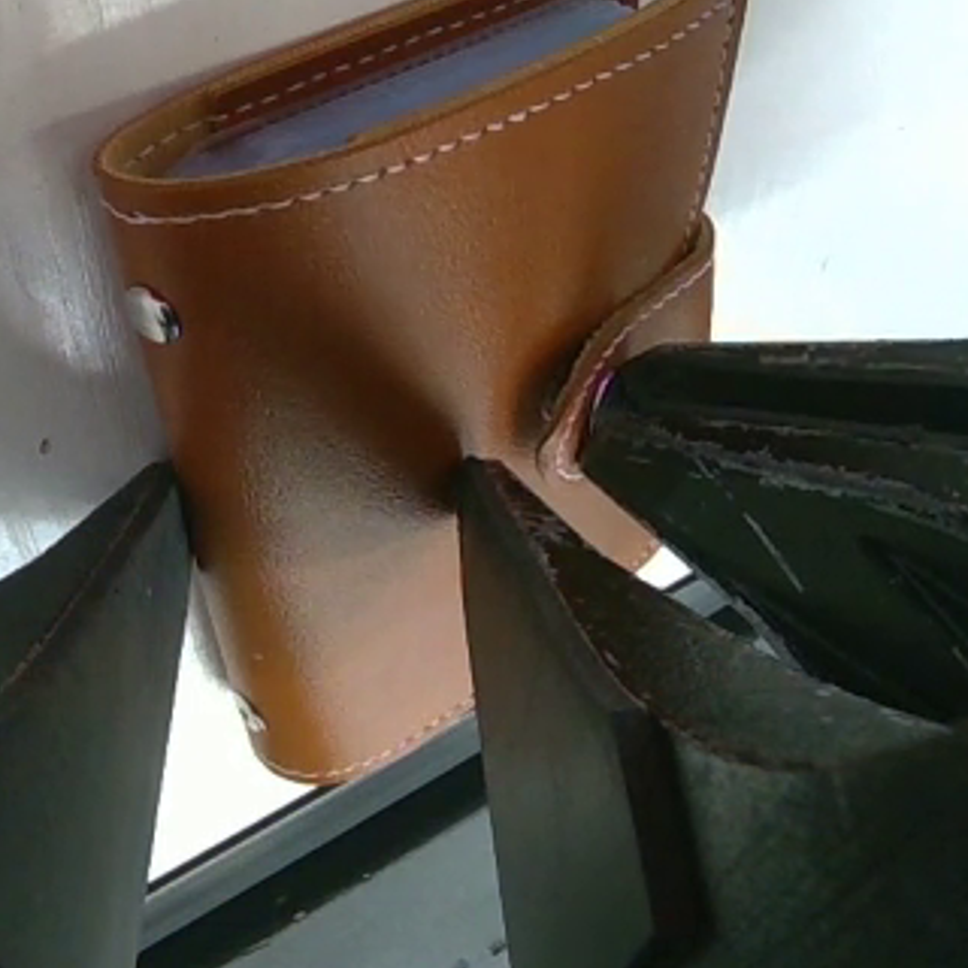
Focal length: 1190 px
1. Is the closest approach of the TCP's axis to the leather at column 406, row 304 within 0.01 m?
no
